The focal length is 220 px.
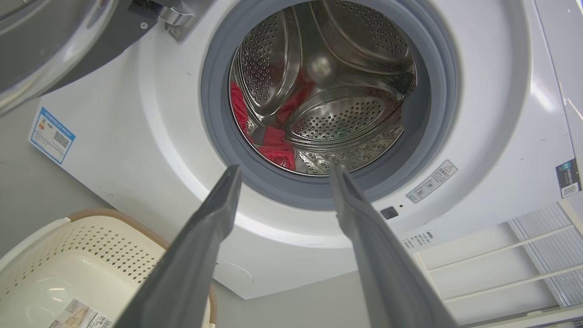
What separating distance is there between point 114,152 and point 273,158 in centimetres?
28.7

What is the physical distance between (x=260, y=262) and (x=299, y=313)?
412 mm

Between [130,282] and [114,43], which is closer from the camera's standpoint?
[114,43]

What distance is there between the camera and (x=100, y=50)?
220 millimetres

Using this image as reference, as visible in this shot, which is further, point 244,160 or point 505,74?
point 244,160

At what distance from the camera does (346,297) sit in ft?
3.323

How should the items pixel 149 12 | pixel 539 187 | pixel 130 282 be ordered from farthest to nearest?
pixel 130 282
pixel 539 187
pixel 149 12

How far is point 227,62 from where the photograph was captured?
11.71 inches

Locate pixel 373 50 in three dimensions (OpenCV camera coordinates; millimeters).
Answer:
(221, -283, 589)

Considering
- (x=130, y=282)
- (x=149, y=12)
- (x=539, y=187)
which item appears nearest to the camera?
(x=149, y=12)

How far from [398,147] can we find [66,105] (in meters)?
0.538

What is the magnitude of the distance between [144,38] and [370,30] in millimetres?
504

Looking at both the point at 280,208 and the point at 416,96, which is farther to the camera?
the point at 280,208

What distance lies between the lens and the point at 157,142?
0.360m

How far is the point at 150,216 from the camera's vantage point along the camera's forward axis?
0.468 metres

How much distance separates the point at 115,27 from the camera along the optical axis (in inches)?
8.22

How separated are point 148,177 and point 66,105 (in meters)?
0.167

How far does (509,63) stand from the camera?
242 mm

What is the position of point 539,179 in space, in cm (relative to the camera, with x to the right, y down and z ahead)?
(34.6, 2.9, 29.7)

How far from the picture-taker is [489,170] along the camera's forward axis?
0.988 ft

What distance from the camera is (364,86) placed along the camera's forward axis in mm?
651

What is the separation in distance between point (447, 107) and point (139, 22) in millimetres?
362

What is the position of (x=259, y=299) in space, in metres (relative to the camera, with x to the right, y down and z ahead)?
(-0.089, 0.417, 0.670)
